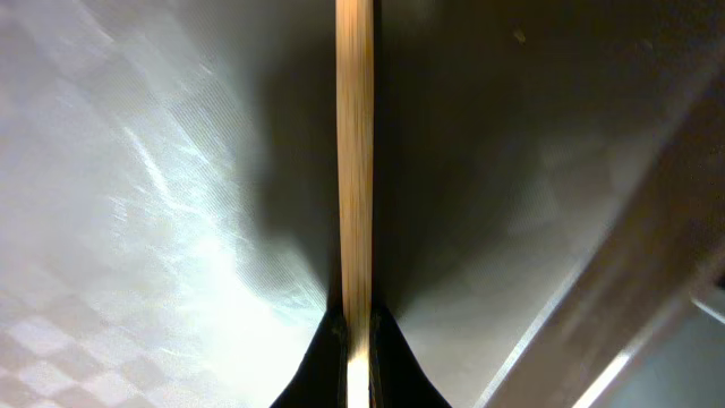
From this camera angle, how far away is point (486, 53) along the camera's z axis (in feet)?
0.221

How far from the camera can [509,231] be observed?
84 mm

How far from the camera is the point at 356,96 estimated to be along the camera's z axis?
0.070 metres

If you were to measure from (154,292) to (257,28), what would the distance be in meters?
0.067

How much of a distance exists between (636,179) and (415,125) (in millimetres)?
50

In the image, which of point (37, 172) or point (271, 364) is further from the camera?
point (271, 364)

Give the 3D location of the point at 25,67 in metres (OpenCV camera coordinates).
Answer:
(-0.061, -0.025, 0.067)

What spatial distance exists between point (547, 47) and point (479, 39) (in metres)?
0.013

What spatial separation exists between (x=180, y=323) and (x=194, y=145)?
0.162 ft

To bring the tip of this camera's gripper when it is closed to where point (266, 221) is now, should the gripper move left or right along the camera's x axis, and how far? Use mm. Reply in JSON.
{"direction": "left", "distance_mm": 20}

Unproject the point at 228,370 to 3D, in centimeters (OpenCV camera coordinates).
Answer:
(-3.7, 4.7, 10.3)

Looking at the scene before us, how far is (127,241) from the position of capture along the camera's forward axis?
8.4 cm

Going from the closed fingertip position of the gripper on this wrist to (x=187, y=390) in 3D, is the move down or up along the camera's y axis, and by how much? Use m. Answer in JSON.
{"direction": "down", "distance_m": 0.020}

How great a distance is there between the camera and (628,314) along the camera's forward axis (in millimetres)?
95

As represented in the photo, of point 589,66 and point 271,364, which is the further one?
point 271,364

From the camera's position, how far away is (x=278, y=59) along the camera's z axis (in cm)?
6.7

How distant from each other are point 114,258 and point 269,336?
1.64 inches

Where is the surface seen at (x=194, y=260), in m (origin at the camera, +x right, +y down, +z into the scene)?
(-0.039, 0.014, 0.086)

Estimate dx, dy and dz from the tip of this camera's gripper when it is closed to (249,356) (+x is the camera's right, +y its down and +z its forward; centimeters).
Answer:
(-3.0, 0.7, 0.5)

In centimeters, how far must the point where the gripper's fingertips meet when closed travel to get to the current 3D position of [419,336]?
1.6

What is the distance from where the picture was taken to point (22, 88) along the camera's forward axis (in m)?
0.069

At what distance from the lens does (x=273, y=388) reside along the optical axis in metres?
0.106

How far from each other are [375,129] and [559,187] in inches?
1.64

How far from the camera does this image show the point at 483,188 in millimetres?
79

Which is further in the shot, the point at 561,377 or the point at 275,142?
the point at 561,377
